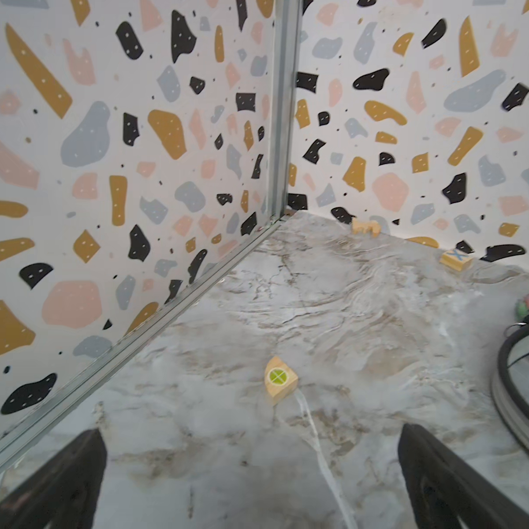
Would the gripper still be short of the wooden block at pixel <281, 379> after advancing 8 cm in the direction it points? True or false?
true
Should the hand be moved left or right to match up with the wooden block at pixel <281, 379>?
right
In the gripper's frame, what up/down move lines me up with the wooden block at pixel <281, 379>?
down: 10.2 cm
